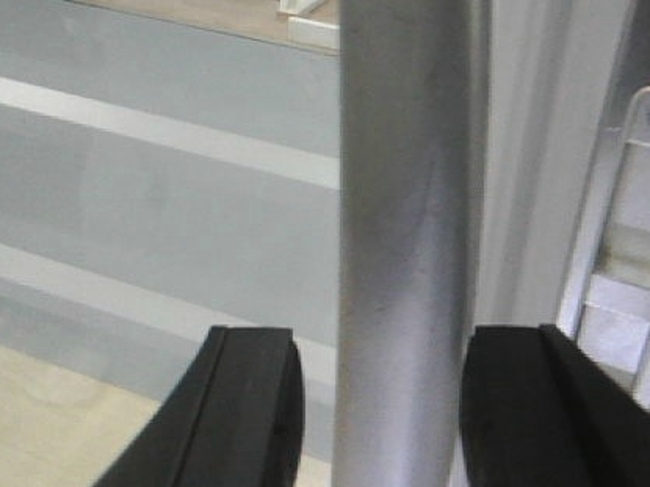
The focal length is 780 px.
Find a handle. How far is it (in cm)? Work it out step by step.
Location: (395, 137)
Opposite edges: (342, 197), (478, 199)
Apparent size = √((478 - 342)² + (199 - 197)²) = 136 px
Physical size ≈ 2.4 cm
Depth = focal length · physical size / apparent size = 780 · 2.4 / 136 = 13.8 cm
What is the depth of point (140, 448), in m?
0.082
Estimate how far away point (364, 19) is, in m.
0.130
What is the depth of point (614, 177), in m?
0.242
